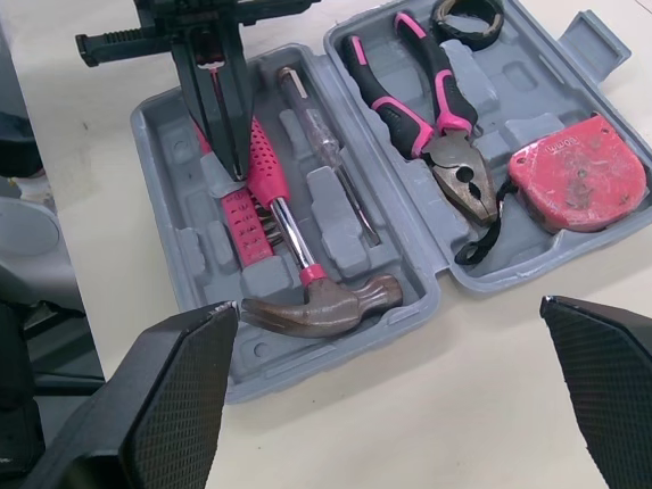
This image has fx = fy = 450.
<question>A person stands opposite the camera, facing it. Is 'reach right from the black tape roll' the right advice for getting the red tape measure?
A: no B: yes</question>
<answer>A</answer>
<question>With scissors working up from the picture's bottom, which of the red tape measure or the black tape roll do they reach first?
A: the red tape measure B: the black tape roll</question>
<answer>A</answer>
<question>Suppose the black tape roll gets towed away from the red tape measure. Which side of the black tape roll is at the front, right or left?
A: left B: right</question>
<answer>A</answer>
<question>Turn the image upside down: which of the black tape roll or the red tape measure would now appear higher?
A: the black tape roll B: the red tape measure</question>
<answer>B</answer>
